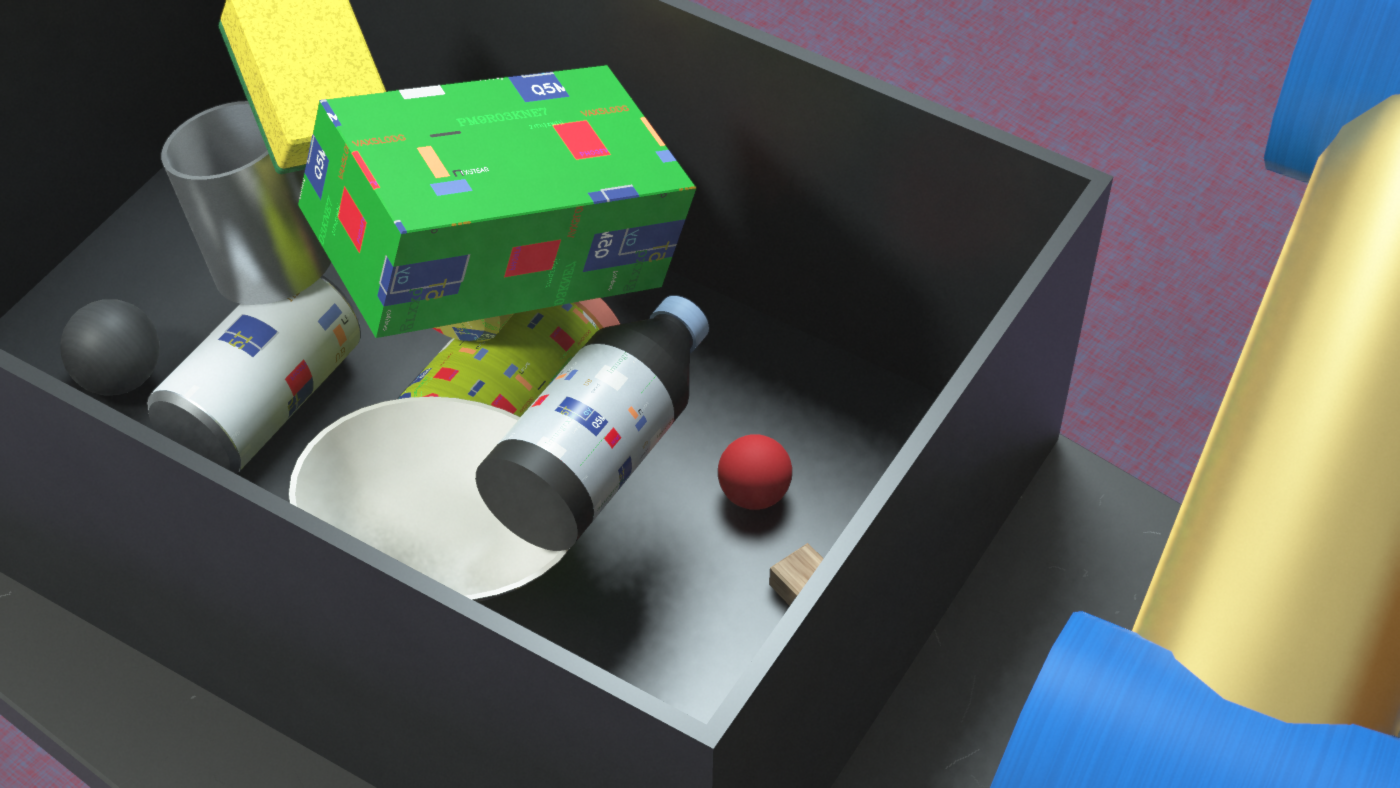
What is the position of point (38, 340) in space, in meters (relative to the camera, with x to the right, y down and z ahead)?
(-0.402, -0.032, 1.402)

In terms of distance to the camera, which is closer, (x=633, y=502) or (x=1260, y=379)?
(x=1260, y=379)

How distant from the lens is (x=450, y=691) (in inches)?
42.55

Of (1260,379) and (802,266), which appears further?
(802,266)

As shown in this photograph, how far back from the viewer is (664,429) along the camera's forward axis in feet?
3.958

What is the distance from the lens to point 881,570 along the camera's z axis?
111.0 cm

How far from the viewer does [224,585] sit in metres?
1.140

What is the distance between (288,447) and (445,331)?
0.440 feet

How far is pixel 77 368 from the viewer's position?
4.398 ft

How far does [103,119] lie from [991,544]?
60.0 cm

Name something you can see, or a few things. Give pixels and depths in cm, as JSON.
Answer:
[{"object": "bottle", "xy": [592, 426], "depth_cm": 116.6}, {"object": "bowl", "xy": [419, 491], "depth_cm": 124.1}]

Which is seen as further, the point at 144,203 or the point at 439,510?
the point at 144,203

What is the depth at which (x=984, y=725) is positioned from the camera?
1.241 m

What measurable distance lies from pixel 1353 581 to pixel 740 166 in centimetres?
78.3

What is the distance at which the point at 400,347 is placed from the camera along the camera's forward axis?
140.2 cm

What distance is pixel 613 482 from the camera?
1174mm

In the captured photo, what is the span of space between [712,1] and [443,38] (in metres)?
1.614

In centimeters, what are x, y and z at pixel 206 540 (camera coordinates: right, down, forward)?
(-23.8, 7.1, 111.4)
